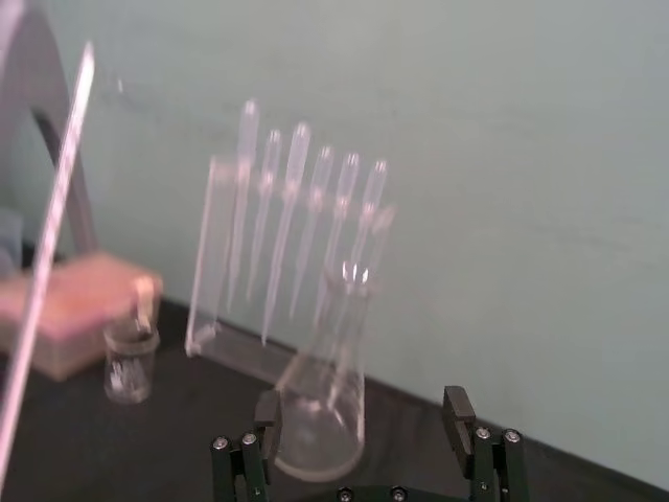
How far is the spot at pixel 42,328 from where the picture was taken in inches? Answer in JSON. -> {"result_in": 12.7}
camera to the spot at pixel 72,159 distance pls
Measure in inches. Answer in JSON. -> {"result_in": 7.0}
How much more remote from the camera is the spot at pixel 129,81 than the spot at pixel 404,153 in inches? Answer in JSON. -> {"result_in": 4.1}
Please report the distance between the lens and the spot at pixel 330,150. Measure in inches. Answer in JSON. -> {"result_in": 25.5}
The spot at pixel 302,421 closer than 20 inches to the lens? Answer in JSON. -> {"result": true}
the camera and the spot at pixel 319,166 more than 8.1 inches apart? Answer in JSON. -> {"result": true}
